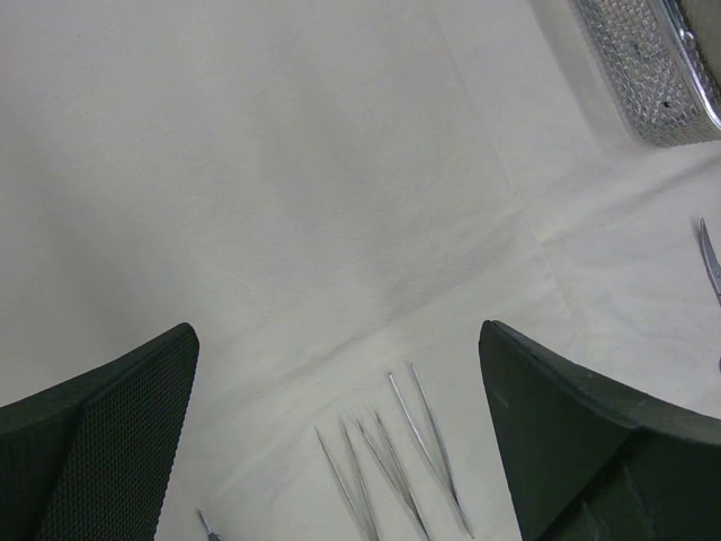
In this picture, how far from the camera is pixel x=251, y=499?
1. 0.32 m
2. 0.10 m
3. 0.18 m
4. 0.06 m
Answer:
1.
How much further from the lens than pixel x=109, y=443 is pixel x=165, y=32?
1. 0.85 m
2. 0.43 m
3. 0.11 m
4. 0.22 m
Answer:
4.
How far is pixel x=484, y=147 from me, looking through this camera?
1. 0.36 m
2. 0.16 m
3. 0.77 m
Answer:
1.
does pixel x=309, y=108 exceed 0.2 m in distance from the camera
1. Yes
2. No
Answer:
1.
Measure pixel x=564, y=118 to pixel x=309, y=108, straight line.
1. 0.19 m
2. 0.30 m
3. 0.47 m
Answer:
1.
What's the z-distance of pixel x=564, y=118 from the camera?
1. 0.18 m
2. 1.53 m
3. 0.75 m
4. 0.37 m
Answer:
4.
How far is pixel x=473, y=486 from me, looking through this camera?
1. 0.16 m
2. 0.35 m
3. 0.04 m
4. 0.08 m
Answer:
2.
